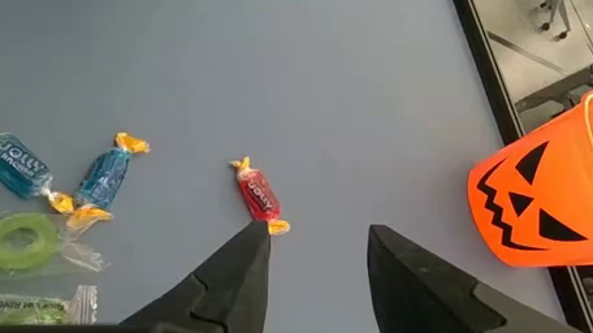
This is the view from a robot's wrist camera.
Operator: If someone said the red candy at pixel 258,194 is to the right of the small blue twist-wrapped candy at pixel 7,158 in this photo, would they be wrong? Return JSON.
Robot: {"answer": "no"}
Operator: If I nudge the red candy at pixel 258,194 away from the small blue twist-wrapped candy at pixel 7,158, which way does it travel in the photo, left or right? Return JSON.
Robot: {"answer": "right"}
